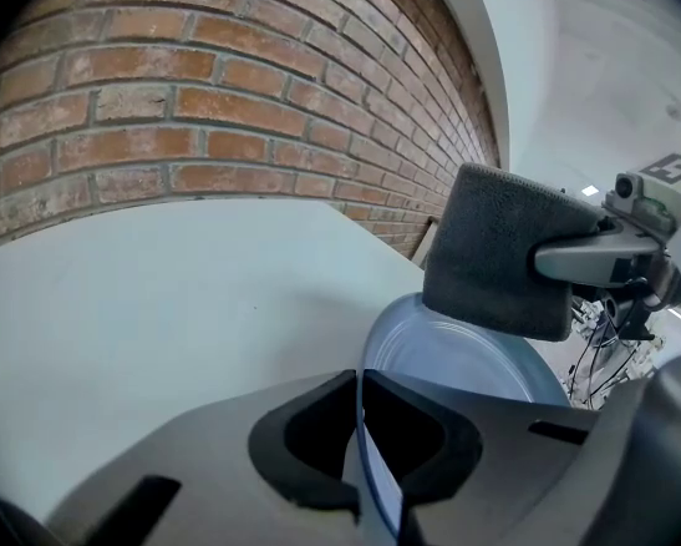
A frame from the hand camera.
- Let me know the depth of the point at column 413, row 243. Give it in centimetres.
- about 106.1 centimetres
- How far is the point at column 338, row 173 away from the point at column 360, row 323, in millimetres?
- about 404 millimetres
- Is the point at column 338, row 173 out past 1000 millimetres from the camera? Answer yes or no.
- no
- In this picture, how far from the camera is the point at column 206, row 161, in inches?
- about 10.1 inches
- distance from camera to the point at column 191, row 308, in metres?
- about 0.133 metres
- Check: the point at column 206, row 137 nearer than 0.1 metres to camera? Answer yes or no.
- no
